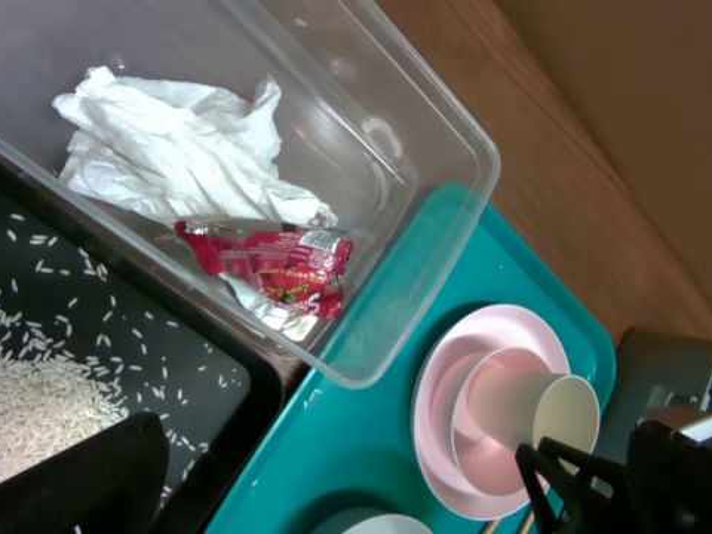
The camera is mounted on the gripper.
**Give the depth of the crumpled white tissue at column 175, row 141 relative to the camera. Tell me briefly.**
About 28.3 centimeters.

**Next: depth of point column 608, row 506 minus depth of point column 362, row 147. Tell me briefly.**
Something like -12.4 centimeters.

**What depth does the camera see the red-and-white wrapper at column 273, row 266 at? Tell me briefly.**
30.5 centimeters from the camera.

